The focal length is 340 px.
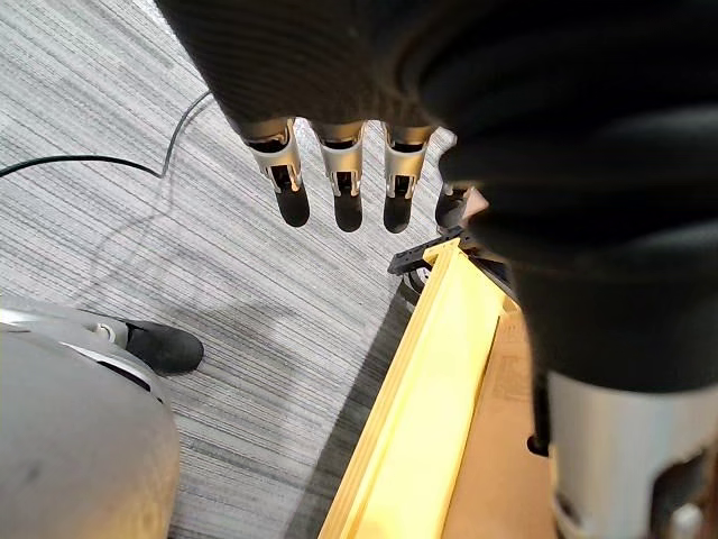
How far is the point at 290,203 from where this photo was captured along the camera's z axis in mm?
169

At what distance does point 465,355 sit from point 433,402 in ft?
0.319

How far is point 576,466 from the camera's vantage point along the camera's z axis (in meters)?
0.063

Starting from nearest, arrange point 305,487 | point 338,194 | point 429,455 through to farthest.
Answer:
point 338,194, point 429,455, point 305,487

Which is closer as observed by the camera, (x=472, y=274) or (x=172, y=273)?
(x=172, y=273)

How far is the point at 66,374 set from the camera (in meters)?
0.096

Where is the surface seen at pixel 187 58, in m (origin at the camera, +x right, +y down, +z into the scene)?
(-0.312, -0.382, 0.585)

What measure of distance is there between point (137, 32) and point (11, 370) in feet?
2.274

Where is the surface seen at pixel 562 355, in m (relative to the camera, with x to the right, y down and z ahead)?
(0.033, 0.013, 0.058)

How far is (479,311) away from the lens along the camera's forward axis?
59.2cm

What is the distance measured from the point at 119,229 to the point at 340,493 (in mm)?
496

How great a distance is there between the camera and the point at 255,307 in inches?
23.27

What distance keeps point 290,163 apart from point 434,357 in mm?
444

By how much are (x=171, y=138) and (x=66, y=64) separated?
0.526ft

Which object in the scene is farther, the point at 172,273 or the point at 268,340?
the point at 268,340

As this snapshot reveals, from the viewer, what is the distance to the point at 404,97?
74 millimetres

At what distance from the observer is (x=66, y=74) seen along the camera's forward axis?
1.603 feet

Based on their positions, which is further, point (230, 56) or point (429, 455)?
point (429, 455)

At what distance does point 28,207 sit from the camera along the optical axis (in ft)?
1.469

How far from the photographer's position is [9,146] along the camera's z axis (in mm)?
445

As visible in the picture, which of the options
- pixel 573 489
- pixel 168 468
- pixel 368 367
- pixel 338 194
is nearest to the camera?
pixel 573 489

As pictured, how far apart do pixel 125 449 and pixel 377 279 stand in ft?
2.159

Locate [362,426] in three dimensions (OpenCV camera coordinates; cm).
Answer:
(-1.1, 28.6, 66.6)
